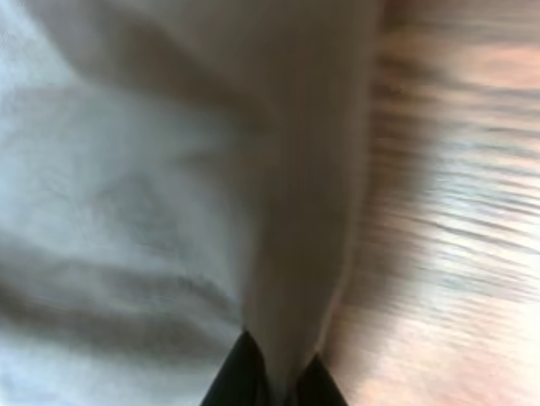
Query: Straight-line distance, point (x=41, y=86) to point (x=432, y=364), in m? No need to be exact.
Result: The distance separating point (x=41, y=86) and point (x=432, y=364) is roughly 0.15 m.
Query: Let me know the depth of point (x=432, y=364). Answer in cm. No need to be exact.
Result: In camera coordinates, point (x=432, y=364) has a depth of 18 cm.
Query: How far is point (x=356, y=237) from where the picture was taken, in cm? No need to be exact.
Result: The estimated depth of point (x=356, y=237) from the camera is 16 cm.
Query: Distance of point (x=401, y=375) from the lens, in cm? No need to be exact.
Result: Point (x=401, y=375) appears at a camera distance of 19 cm.
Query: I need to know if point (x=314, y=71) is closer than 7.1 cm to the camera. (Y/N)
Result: N
